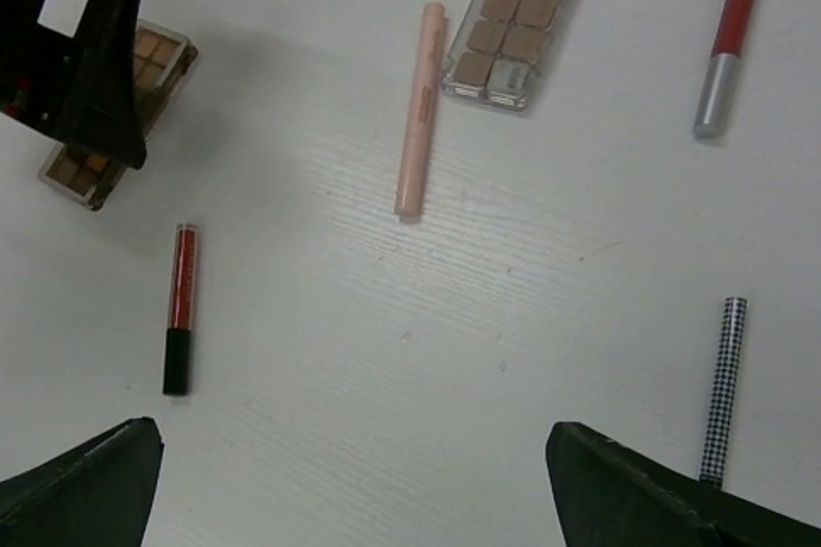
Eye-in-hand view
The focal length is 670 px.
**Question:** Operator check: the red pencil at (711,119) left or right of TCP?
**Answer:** Right.

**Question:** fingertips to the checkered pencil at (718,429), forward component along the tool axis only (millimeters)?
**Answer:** 83 mm.

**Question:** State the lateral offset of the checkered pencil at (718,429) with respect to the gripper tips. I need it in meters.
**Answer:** 0.164 m to the right.

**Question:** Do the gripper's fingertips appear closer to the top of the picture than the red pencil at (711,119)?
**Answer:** No.

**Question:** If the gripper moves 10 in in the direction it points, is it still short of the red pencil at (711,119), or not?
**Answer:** No.

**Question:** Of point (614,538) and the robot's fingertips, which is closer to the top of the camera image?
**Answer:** The robot's fingertips.

